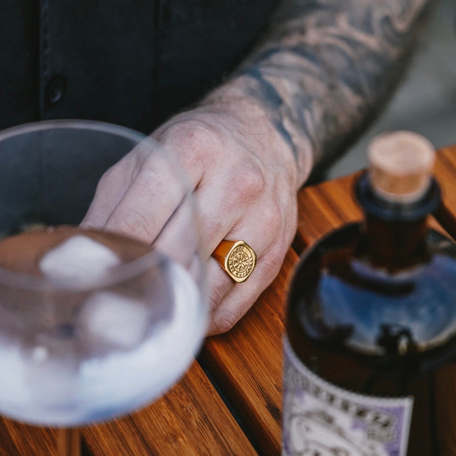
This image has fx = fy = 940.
Width-wise, the cork stopper comes in at 0.9 in.
The breadth of the gold signet ring is about 0.9 in.
The camera sees the ice cube at column 77, row 260 at a depth of 13.3 in.
The distance of the gold signet ring at column 236, row 259 from the cork stopper at column 401, row 165 is about 6.8 in.
Out of the cork stopper and the gold signet ring, closest to the camera is the cork stopper.
